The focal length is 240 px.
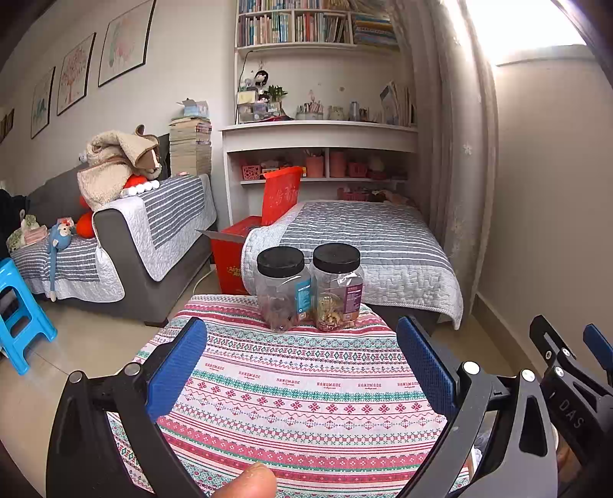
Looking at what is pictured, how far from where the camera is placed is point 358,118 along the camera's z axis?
1.13 meters

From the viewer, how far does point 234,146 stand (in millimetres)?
924

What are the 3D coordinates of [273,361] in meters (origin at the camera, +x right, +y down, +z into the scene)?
(-0.052, 0.198, 0.398)

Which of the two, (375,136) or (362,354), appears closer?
(362,354)

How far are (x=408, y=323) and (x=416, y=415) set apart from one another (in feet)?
1.03

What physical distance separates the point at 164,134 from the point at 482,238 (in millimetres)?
1695

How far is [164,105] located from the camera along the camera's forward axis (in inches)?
42.31

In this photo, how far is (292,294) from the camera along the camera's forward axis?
0.44 meters

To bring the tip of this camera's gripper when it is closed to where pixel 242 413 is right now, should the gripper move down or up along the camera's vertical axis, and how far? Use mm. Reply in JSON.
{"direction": "down", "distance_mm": 216}

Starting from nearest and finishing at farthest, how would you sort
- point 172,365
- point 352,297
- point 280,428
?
point 172,365, point 280,428, point 352,297

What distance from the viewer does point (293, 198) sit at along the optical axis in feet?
3.25

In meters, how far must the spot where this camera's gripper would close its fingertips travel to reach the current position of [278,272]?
0.29

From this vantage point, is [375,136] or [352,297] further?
[375,136]

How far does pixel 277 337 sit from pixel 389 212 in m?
0.61

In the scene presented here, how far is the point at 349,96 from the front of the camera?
1157 millimetres

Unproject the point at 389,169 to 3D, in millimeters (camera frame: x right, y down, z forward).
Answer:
(499, -482, 1225)

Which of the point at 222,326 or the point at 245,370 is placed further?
the point at 222,326

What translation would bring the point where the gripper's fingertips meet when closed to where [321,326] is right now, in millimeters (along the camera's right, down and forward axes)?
(39, 115, 340)

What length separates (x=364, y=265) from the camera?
0.53m

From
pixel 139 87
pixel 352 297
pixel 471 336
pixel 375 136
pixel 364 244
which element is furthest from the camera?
pixel 139 87

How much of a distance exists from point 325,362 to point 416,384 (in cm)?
17.1

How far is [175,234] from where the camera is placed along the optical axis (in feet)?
2.91

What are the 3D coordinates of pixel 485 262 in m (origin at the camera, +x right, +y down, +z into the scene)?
(0.753, 0.036, 0.756)

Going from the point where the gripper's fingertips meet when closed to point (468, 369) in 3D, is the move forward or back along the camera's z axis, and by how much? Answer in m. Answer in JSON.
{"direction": "back", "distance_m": 0.071}

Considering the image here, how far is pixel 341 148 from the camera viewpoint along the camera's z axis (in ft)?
3.87

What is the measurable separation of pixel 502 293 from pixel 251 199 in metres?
1.35

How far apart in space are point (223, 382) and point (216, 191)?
1207mm
